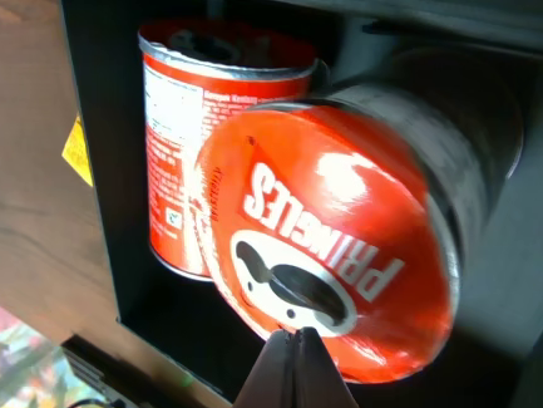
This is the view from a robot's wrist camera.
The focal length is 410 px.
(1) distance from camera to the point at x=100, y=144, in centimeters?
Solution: Around 18.0cm.
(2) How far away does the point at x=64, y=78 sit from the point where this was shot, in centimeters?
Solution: 31.1cm.
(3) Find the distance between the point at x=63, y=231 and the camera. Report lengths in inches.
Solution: The camera is 17.2in from the point at x=63, y=231.
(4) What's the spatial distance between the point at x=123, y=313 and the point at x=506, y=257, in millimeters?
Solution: I get 196mm.
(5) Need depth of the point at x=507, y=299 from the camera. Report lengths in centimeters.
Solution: I'd estimate 17.3cm.
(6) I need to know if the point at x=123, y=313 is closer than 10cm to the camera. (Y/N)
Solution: N
